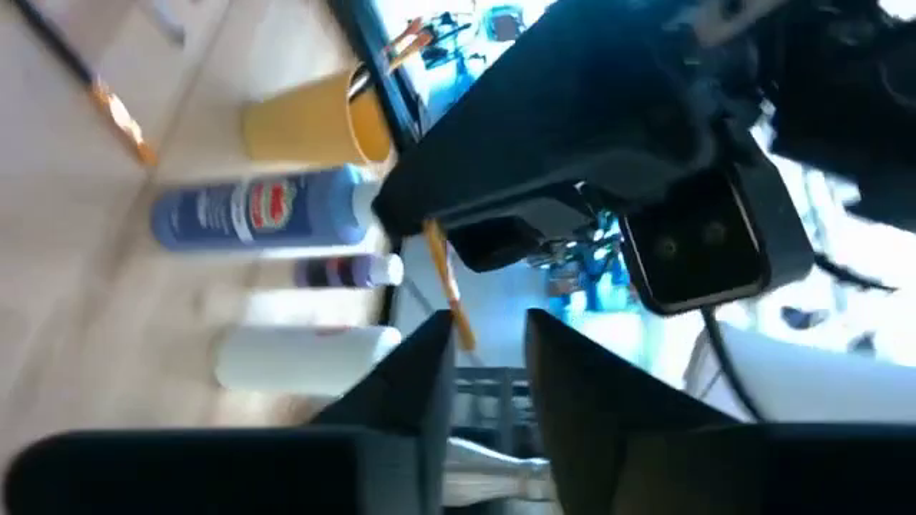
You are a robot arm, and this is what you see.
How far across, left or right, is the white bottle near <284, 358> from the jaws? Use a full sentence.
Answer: The left/right gap between the gripper fingers and the white bottle near <284, 358> measures 13.1 centimeters left.
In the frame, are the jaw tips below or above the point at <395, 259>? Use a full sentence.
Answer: In the frame, the jaw tips are below the point at <395, 259>.
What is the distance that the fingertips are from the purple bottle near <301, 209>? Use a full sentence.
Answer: From the fingertips, the distance to the purple bottle near <301, 209> comes to 19.1 centimeters.
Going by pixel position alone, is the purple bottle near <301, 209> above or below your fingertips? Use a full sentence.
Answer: In the image, the purple bottle near <301, 209> is above the fingertips.
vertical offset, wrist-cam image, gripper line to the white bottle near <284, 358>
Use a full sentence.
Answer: Looking through the wrist camera, the vertical separation between the gripper's forward line and the white bottle near <284, 358> is 12.6 centimeters down.
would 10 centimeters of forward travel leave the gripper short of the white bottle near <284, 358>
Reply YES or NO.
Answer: YES
